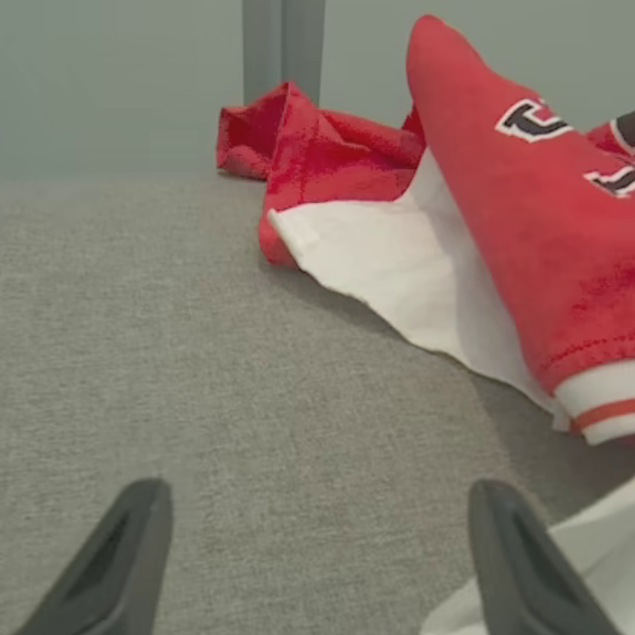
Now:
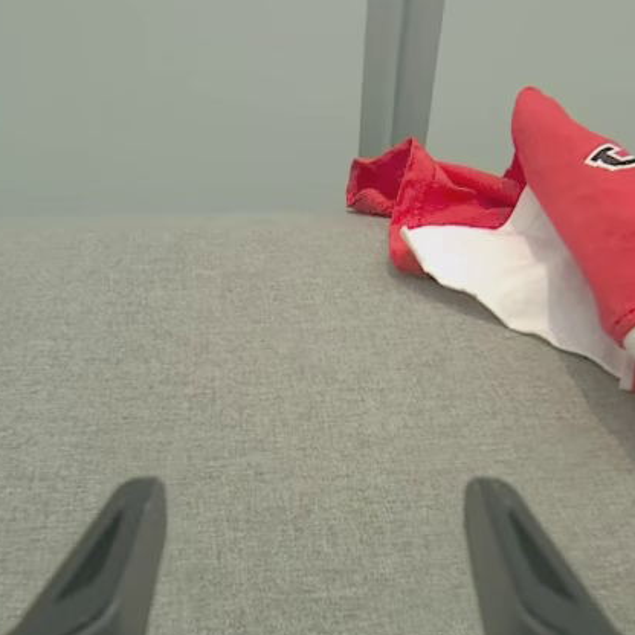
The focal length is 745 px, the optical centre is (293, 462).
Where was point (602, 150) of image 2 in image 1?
[518, 109]
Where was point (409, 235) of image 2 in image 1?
[283, 221]
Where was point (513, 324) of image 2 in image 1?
[415, 338]
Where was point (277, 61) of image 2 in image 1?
out of view
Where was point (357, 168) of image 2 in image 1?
[227, 119]
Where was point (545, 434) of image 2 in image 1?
[458, 511]
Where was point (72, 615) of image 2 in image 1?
on the gripper
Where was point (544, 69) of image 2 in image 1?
out of view
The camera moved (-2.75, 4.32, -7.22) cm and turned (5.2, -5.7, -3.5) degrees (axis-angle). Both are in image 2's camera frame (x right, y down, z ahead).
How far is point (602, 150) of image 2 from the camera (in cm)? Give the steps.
Same point in image 1: (518, 109)
Lens distortion: small
With the camera's turn undone = (518, 109) rotated by (-5.2, 5.7, 3.5) degrees = (611, 194)
Shift in y = 194 - 150 = 44 px
Pixels from centre = 194 - 462 = -268 px
Depth = (focal length * move down - pixels from centre * move ahead) / shift = (745 * 4.32 - (-268) * (-7.22)) / 44 = (3218.4 - 1934.96) / 44 = 1283.44 / 44 = 29.2 cm
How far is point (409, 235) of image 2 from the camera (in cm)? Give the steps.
Same point in image 1: (283, 221)
Lens distortion: small
With the camera's turn undone = (283, 221) rotated by (-5.2, 5.7, 3.5) degrees = (369, 295)
Shift in y = 295 - 235 = 60 px
Pixels from centre = 295 - 462 = -167 px
Depth = (focal length * move down - pixels from centre * move ahead) / shift = (745 * 4.32 - (-167) * (-7.22)) / 60 = (3218.4 - 1205.74) / 60 = 2012.66 / 60 = 33.5 cm
